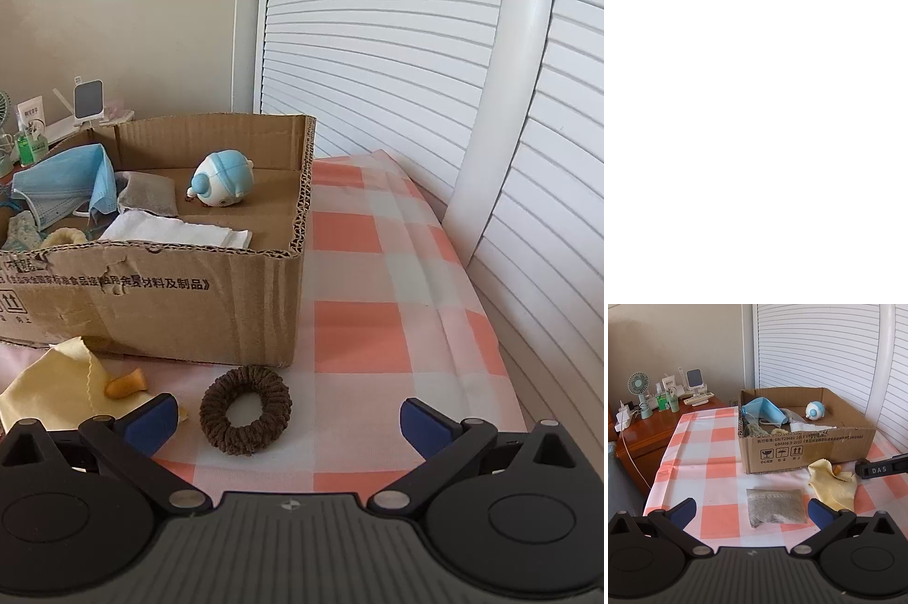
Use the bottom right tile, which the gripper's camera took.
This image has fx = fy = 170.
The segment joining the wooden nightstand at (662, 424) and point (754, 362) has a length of 71 cm.
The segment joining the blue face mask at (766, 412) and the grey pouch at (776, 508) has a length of 25 cm.
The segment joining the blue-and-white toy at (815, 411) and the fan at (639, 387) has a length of 70 cm.
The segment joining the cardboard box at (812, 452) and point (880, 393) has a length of 36 cm.
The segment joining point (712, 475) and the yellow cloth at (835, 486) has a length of 21 cm.
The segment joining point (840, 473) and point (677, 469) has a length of 31 cm.
